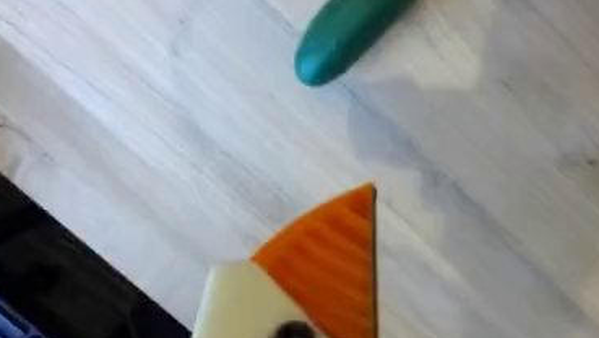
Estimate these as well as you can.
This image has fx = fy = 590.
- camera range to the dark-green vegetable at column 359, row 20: 34.1 cm
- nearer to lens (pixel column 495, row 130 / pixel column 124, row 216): pixel column 495, row 130
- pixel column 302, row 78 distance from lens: 36.1 cm
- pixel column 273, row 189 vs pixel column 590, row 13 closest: pixel column 590, row 13
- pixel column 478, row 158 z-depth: 35.8 cm
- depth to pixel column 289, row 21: 37.8 cm
